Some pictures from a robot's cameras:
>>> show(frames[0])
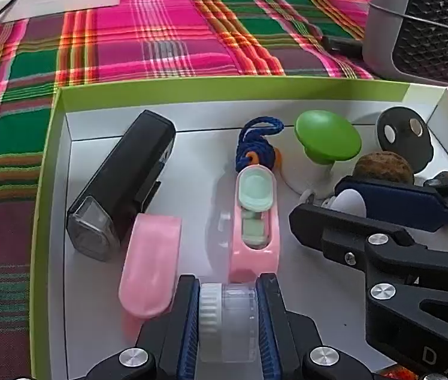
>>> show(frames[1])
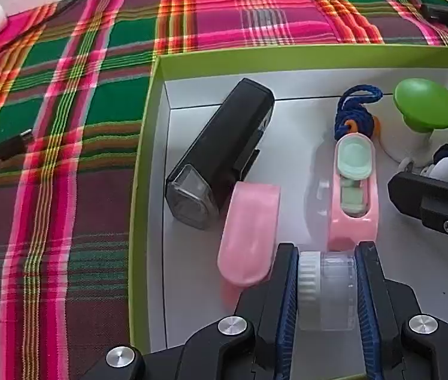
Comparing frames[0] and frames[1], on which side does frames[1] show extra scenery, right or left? Left
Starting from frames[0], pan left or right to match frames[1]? Left
